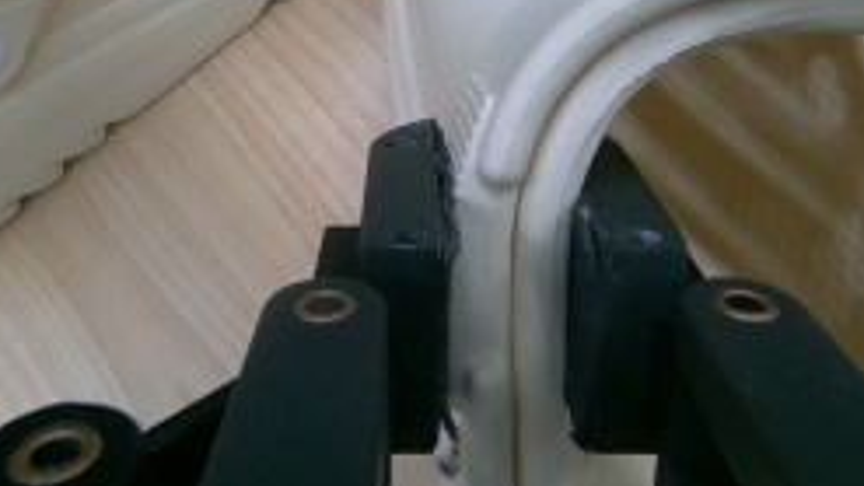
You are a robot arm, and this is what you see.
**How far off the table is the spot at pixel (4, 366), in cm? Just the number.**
0.0

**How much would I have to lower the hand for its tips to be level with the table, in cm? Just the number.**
7.9

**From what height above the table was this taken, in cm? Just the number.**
18.7

